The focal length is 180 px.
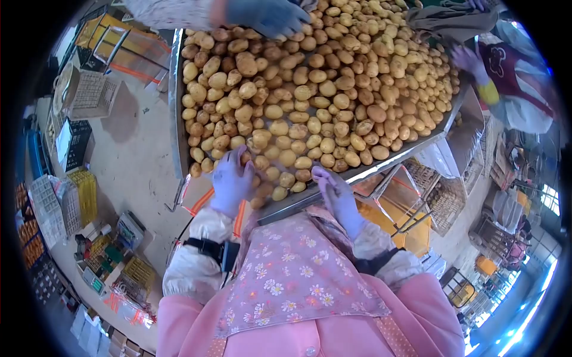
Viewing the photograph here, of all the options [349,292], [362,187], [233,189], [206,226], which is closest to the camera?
[349,292]

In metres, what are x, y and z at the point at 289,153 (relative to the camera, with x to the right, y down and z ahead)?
(-0.013, -0.093, 0.475)

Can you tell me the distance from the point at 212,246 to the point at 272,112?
336 mm

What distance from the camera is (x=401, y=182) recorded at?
86.7 centimetres

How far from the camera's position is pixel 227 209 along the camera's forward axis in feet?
1.196

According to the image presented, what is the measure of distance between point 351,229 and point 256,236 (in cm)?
21.0

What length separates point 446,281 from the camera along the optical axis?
1961 millimetres

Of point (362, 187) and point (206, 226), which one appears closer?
point (206, 226)

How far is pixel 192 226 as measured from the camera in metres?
0.326

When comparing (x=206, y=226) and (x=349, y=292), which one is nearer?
(x=349, y=292)

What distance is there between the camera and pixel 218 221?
1.137ft

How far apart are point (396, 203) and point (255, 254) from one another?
2.808ft

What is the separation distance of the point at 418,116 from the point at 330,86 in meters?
0.312

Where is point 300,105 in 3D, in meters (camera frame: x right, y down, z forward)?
(0.015, -0.212, 0.427)

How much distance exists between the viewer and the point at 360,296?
212 millimetres

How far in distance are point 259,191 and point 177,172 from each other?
234 millimetres

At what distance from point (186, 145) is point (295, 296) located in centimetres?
45.5

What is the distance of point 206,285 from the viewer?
0.287m

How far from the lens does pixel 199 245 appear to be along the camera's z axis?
1.038ft

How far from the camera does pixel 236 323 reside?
17.1 cm

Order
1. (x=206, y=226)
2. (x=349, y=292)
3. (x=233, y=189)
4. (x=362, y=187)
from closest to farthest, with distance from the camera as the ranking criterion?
(x=349, y=292) → (x=206, y=226) → (x=233, y=189) → (x=362, y=187)

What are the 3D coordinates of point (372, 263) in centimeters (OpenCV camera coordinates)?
(16.9, 16.0, 34.6)
